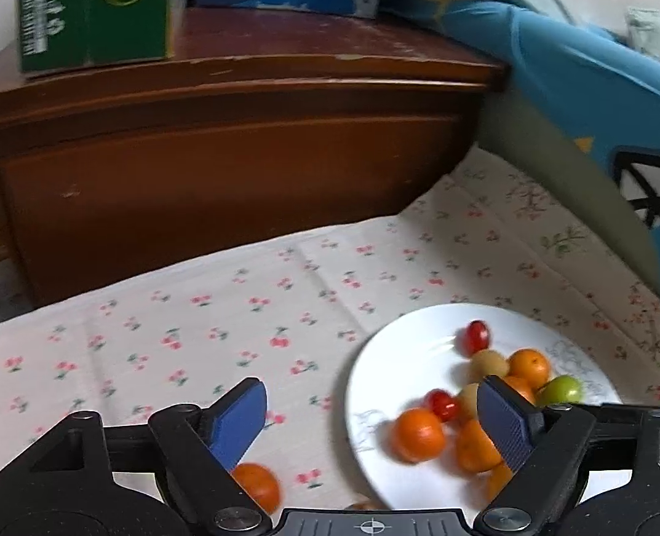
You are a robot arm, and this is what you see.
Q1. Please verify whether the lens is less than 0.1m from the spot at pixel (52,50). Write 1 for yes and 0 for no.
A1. 0

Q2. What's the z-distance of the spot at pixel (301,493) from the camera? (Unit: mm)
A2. 241mm

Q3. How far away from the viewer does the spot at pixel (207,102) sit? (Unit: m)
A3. 0.329m

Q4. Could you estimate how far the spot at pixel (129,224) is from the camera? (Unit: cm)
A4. 37.2cm

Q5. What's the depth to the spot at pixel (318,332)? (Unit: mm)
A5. 337mm

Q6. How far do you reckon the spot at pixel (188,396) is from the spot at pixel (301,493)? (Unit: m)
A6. 0.096m

